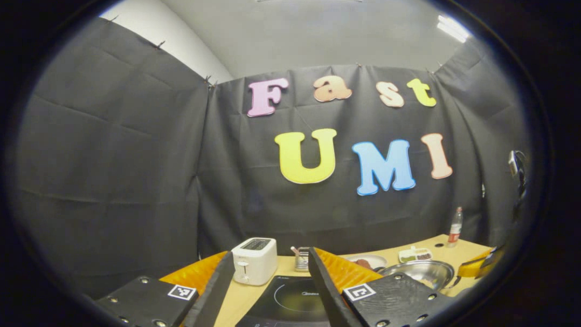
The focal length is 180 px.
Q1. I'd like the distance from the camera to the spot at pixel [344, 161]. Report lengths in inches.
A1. 36.8 inches

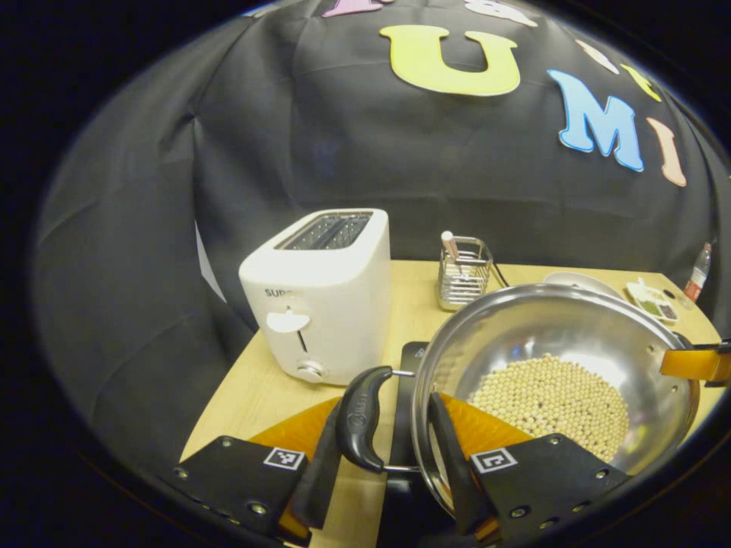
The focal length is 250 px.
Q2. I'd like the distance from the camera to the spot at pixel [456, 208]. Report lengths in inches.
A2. 20.5 inches

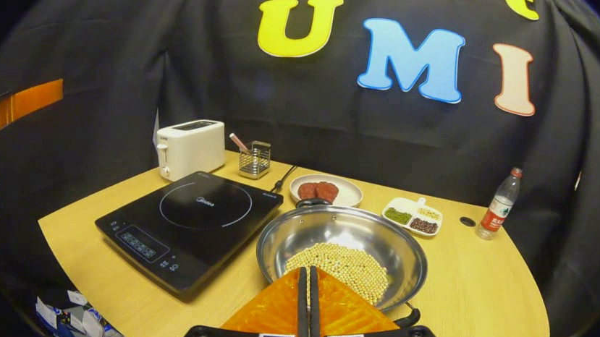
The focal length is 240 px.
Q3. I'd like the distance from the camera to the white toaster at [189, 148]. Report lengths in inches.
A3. 23.7 inches

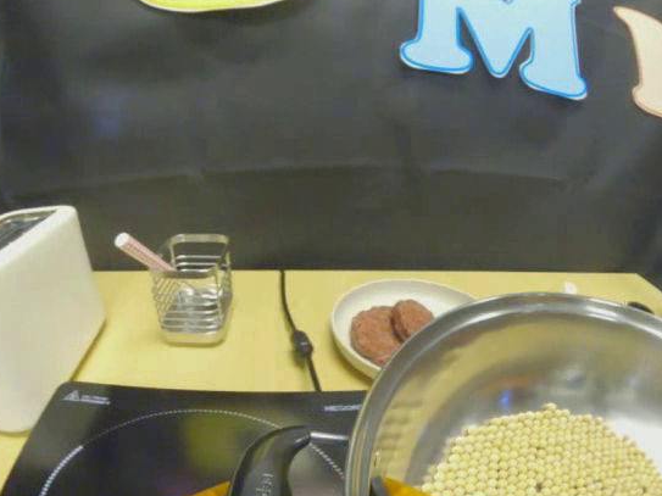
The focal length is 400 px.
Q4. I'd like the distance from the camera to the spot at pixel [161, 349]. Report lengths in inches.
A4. 16.4 inches

